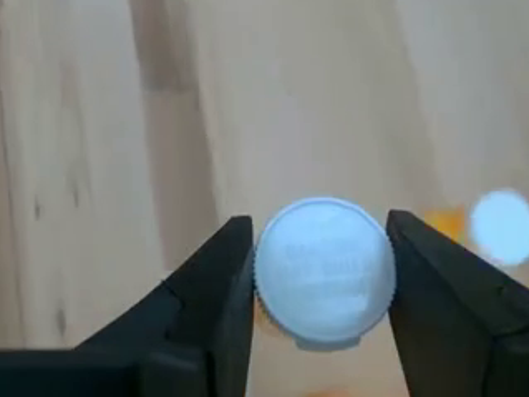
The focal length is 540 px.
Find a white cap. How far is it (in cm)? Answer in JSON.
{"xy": [324, 271], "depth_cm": 9.5}
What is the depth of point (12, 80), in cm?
38.5
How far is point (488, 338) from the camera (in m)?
0.064
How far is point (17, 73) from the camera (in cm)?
38.7
